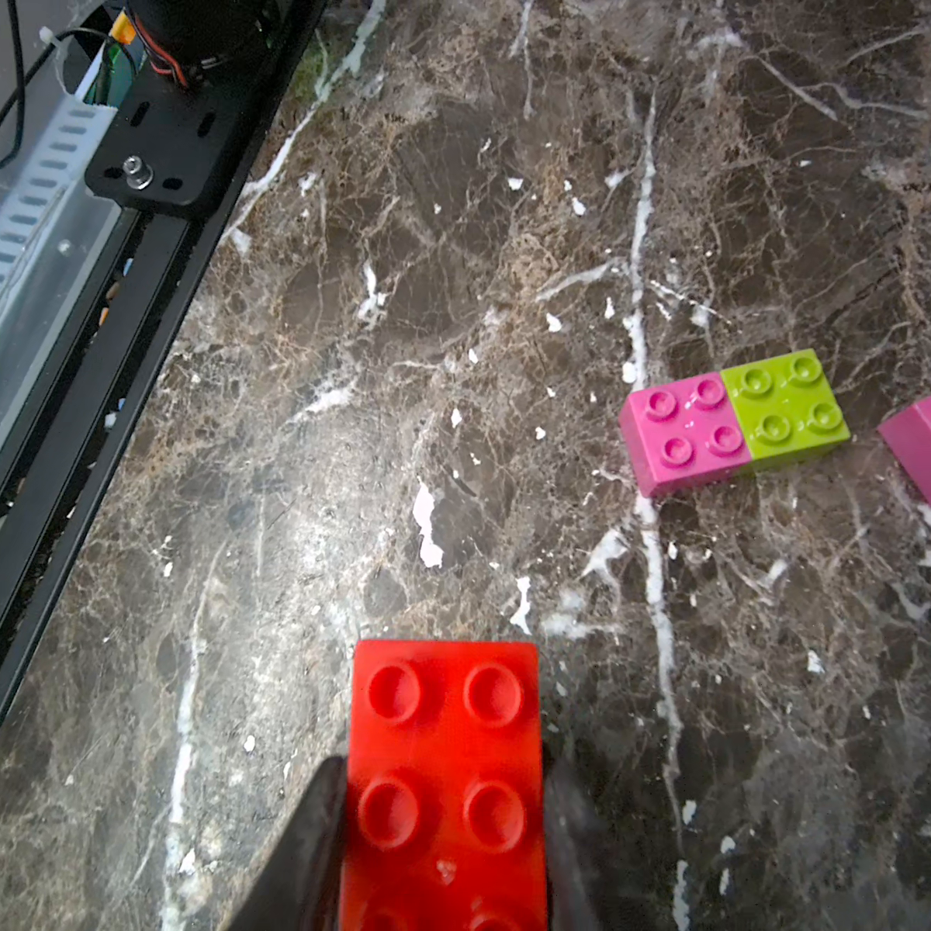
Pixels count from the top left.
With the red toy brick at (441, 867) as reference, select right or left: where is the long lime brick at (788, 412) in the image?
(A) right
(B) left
A
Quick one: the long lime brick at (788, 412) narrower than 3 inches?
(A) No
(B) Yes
B
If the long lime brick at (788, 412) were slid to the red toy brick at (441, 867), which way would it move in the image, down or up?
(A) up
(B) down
B
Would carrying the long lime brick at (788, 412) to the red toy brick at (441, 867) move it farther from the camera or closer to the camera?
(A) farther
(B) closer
B
